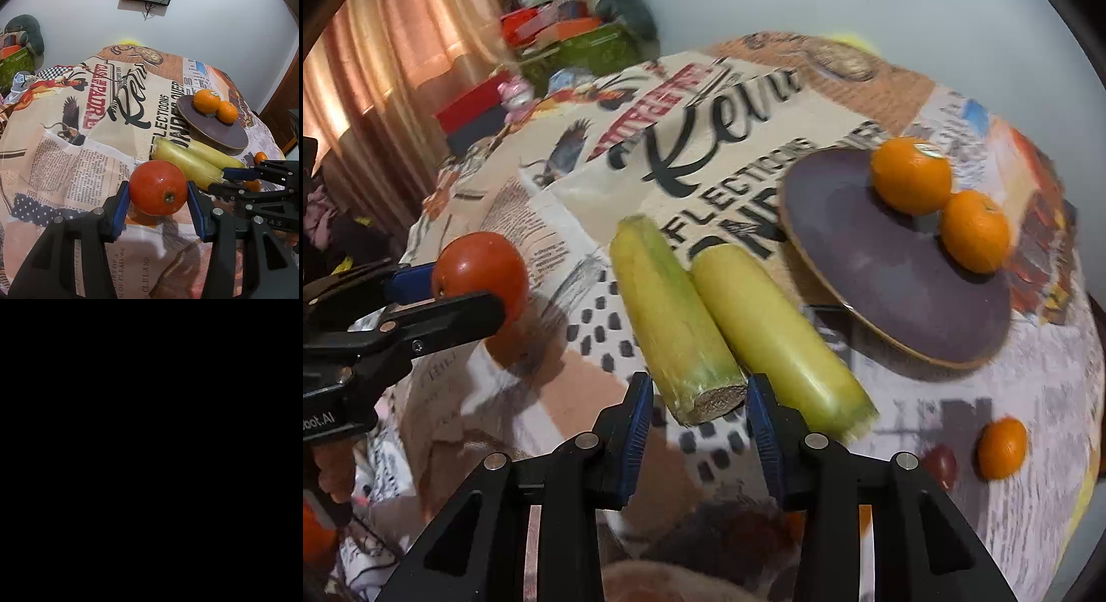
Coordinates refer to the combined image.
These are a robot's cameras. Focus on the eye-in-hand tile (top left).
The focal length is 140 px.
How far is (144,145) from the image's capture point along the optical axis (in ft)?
0.74

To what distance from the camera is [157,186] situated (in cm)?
9.7

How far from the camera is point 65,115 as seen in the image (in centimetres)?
20.8

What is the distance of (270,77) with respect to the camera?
127.4 centimetres

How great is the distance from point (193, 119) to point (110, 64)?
303 millimetres

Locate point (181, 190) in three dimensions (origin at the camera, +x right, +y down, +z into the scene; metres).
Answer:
(0.023, 0.031, 0.101)

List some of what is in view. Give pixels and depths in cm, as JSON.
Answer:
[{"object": "tablecloth", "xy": [66, 147], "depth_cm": 19.8}, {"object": "tomato", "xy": [158, 187], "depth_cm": 9.7}]

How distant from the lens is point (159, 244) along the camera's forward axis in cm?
12.4

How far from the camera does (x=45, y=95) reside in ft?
0.65

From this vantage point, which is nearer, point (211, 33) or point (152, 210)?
point (152, 210)

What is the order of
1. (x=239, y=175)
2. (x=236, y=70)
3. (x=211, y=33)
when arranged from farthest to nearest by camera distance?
(x=236, y=70) > (x=211, y=33) > (x=239, y=175)

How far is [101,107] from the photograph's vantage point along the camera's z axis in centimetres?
25.4

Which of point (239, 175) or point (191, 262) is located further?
point (239, 175)

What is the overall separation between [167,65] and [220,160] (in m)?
0.45

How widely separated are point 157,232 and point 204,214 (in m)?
0.09

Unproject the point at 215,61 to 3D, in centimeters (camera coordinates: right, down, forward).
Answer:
(69.8, -95.7, 118.7)

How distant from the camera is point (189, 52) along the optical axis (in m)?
1.12

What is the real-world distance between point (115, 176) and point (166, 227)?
8.3cm
